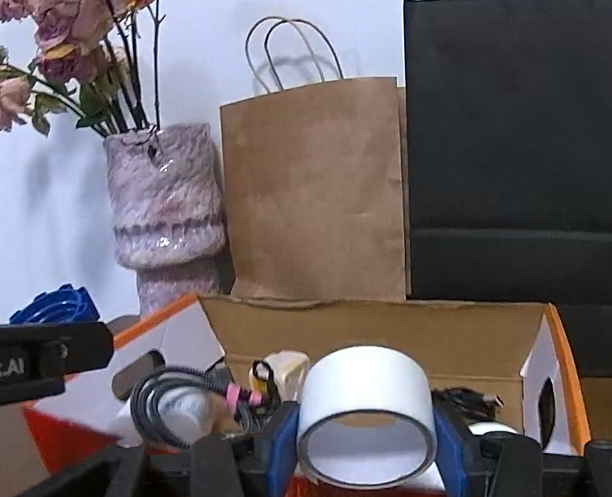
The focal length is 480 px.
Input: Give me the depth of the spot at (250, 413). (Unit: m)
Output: 0.313 metres
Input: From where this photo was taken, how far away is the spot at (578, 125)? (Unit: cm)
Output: 32.6 centimetres
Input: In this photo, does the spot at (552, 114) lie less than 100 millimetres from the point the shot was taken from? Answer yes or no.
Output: no
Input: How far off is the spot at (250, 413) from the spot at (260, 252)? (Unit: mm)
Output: 230 millimetres
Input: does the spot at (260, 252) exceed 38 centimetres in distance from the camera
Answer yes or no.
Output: yes
